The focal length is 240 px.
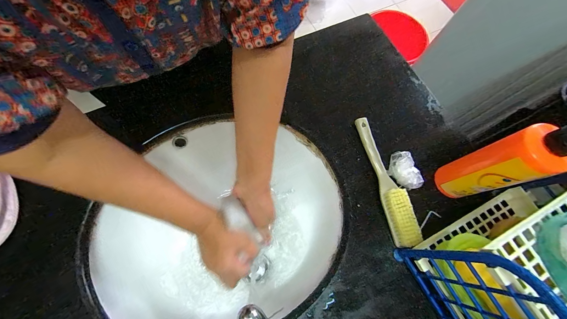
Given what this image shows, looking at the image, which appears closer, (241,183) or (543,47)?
(241,183)

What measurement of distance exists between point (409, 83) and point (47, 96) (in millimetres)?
562

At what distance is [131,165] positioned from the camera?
325 millimetres

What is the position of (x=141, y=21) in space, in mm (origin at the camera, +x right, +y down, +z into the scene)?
(-134, -130, 225)

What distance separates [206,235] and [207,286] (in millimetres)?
187

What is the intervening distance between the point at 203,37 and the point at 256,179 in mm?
208

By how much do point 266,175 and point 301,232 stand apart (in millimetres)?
203

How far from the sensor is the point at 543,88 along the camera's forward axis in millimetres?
687

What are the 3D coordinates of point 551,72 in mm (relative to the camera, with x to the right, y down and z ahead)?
(742, -241, 662)

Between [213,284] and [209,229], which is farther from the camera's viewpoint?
[213,284]

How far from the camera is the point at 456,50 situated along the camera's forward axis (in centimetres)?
95.1

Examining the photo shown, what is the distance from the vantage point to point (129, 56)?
270 mm

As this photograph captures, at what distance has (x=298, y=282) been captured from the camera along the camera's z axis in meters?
0.485

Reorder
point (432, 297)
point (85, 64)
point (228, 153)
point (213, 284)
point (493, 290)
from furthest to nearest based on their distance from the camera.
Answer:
point (228, 153) > point (213, 284) > point (432, 297) > point (85, 64) > point (493, 290)

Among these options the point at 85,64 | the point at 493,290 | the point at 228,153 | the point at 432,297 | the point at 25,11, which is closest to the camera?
the point at 25,11

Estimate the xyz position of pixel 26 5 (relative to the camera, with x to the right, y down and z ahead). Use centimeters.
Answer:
(-19.5, -11.7, 18.2)

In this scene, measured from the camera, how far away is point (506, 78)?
814mm

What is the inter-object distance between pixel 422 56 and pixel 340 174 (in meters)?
1.000

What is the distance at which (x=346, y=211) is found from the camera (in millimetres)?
408

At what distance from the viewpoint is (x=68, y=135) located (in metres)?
0.285

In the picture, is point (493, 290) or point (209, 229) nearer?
point (493, 290)

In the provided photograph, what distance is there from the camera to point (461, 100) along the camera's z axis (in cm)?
100.7

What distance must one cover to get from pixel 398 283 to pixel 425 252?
0.090m
